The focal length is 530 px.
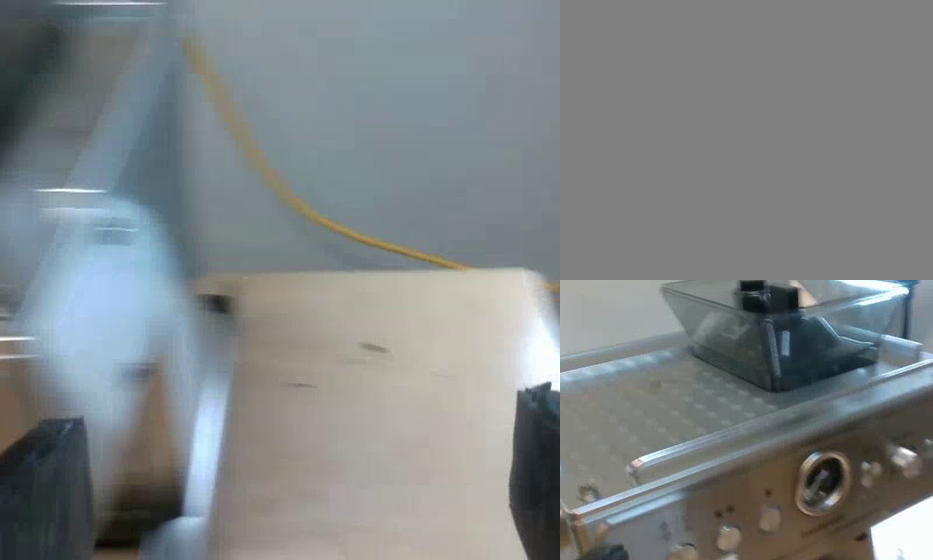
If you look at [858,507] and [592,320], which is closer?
[858,507]

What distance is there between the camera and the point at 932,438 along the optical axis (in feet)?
1.260

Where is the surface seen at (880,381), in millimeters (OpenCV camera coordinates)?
(93, -27, 368)

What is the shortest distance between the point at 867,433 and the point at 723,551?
122 millimetres

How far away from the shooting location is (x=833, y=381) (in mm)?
385

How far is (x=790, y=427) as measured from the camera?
31.8 centimetres

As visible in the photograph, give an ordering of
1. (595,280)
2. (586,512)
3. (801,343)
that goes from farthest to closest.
(595,280), (801,343), (586,512)

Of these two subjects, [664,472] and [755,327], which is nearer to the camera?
[664,472]

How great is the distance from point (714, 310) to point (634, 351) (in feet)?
0.333

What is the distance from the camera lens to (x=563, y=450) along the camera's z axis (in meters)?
0.306

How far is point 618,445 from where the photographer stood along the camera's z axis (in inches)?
12.06

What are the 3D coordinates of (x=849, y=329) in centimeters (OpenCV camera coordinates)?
(7.6, -6.7, 39.5)

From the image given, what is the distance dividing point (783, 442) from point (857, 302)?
0.134 m

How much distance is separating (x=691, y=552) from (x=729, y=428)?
75 millimetres

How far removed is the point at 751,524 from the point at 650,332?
2.689 feet

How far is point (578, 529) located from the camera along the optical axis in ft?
0.829

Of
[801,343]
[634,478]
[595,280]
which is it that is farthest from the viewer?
[595,280]

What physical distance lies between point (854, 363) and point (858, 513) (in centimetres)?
11.6

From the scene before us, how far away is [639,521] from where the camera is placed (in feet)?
0.873

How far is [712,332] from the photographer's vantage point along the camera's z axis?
420mm

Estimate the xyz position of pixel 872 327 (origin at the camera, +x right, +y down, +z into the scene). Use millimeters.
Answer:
(96, -70, 406)

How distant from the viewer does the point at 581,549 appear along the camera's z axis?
25.8cm

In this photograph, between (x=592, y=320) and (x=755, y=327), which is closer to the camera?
(x=755, y=327)
